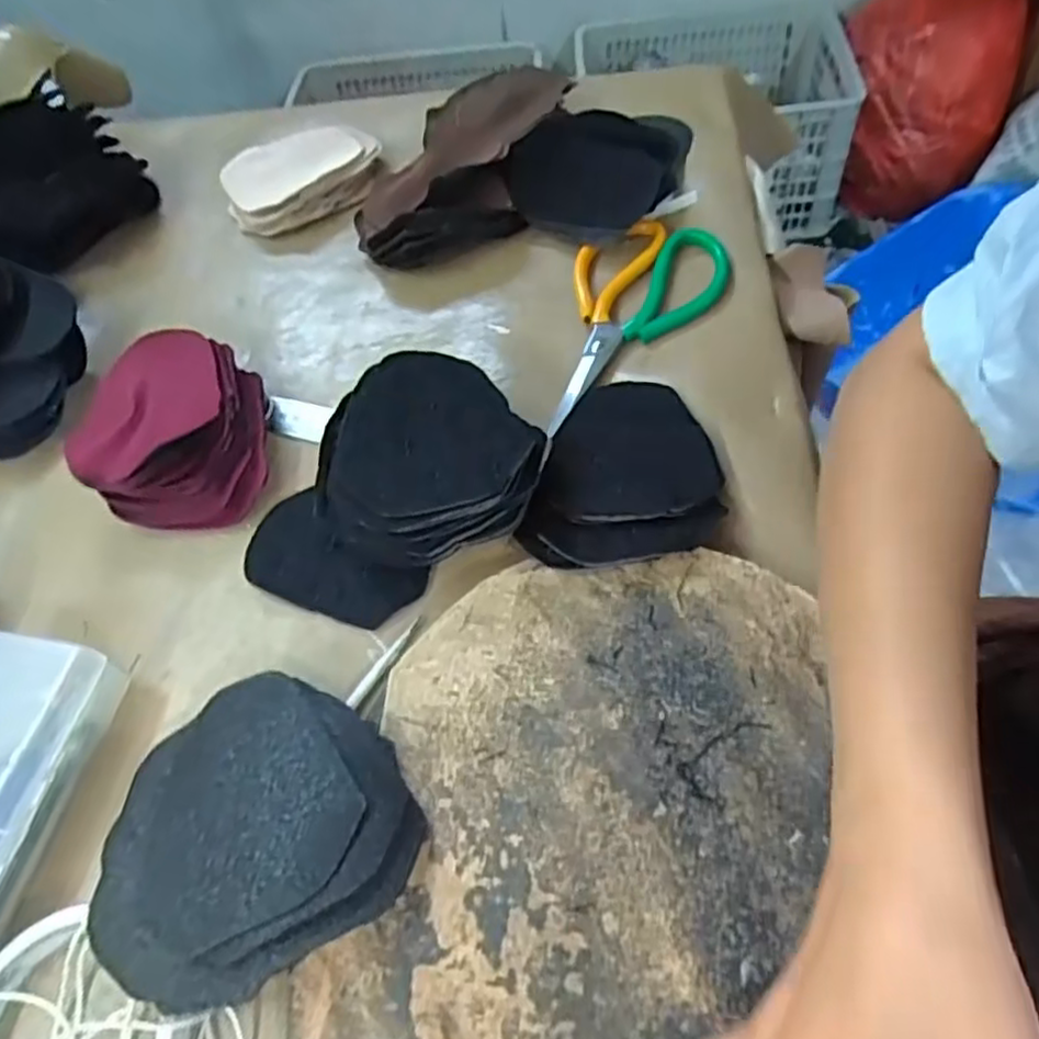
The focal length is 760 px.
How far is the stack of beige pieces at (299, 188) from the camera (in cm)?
59.1
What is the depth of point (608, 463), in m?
0.411
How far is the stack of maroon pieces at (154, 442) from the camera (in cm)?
45.4
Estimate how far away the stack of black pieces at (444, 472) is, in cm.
41.8
